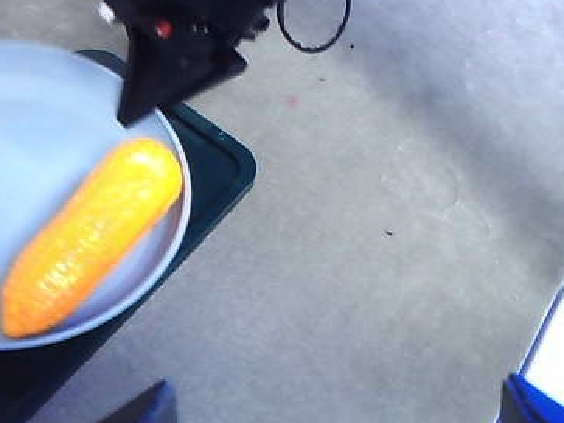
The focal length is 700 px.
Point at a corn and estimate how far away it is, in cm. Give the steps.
Location: (134, 184)
Opposite edges: (3, 329), (167, 149)
Size in the image = sqrt((167 - 3)^2 + (329 - 149)^2) = 244 px
Real size ≈ 14.1 cm
Distance = focal length * real size / size in the image = 700 * 14.1 / 244 = 40.5 cm
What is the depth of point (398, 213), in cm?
53.5
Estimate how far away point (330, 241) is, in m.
0.51
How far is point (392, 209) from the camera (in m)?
0.54
